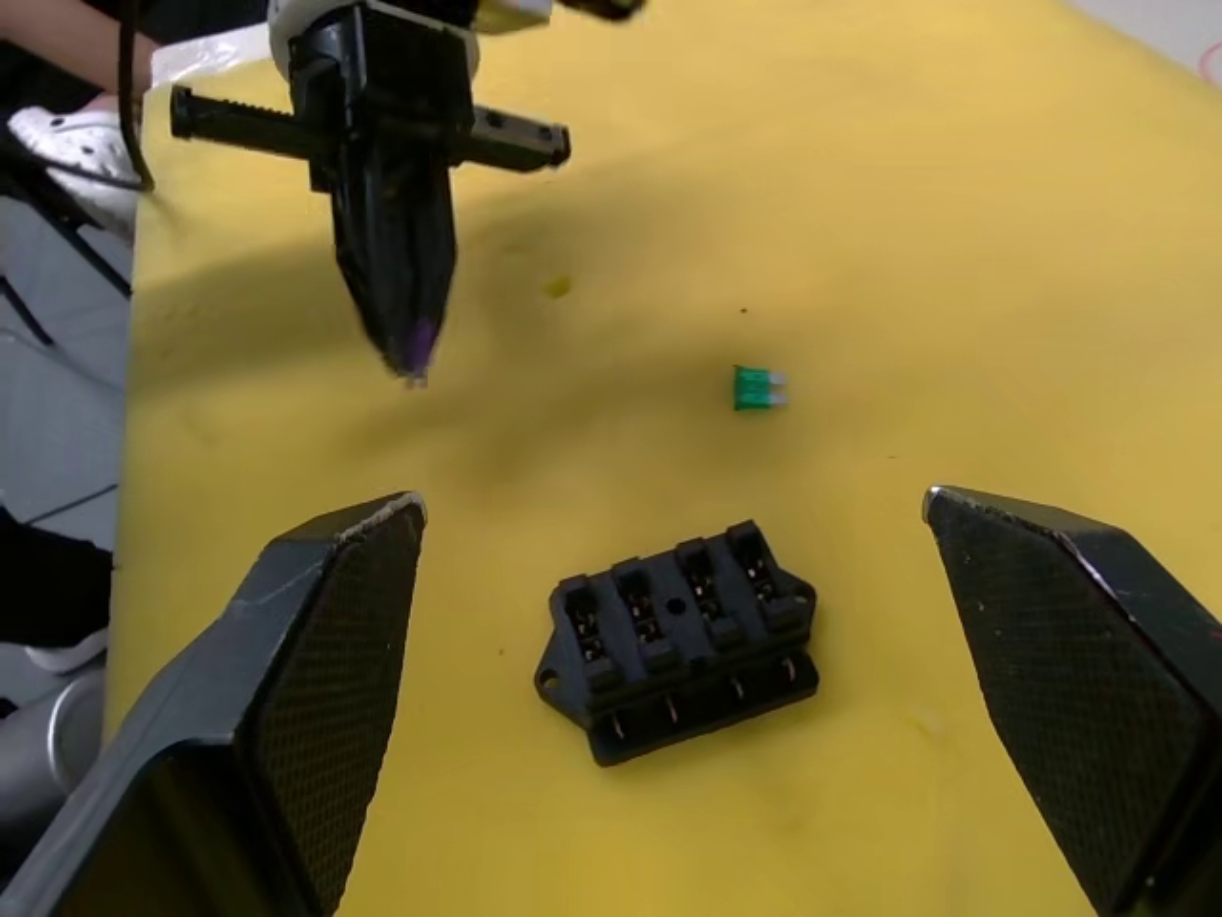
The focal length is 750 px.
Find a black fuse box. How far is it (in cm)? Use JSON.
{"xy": [676, 644], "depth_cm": 18.8}
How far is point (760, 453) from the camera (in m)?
0.249
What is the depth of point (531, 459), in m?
0.258
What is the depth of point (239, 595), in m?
0.068
